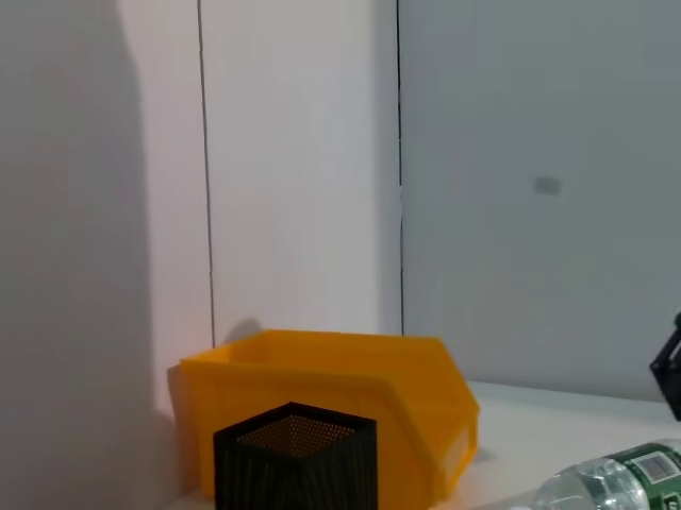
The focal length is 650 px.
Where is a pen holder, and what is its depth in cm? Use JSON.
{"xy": [299, 458], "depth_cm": 34.5}
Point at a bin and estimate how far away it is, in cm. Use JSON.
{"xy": [341, 394], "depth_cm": 47.4}
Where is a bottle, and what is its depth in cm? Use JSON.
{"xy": [607, 483], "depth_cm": 43.6}
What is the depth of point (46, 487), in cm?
44.5
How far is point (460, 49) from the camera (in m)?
0.865
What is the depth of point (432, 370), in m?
0.575
